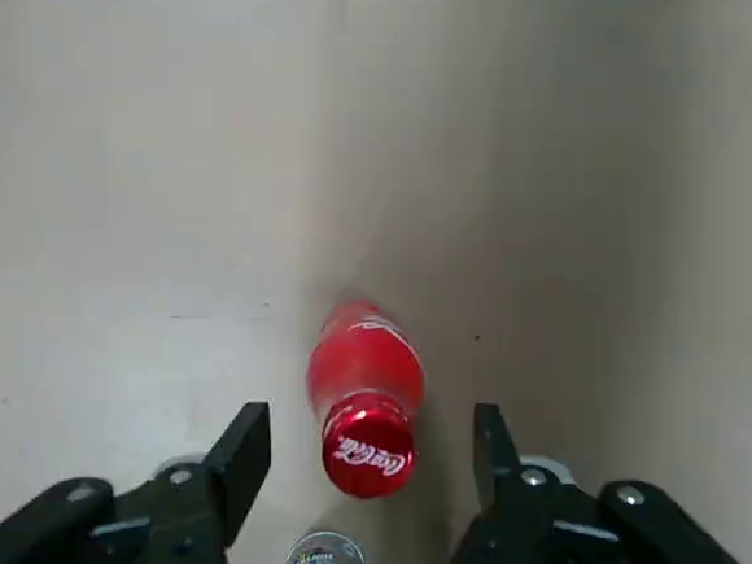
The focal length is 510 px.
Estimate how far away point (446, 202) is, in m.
0.332
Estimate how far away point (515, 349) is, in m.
0.339
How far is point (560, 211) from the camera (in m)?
0.339
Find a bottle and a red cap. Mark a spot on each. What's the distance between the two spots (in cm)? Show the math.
Bottle: at (364, 376), depth: about 17.3 cm
Red cap: at (367, 431), depth: about 14.5 cm
Gap in the image plane: about 1.0 cm
Depth gap = 17.3 - 14.5 = 2.8 cm
Straight-line distance = sqrt(gap in the image plane^2 + depth gap^2) = sqrt(1.0^2 + 2.8^2) = 3.0 cm
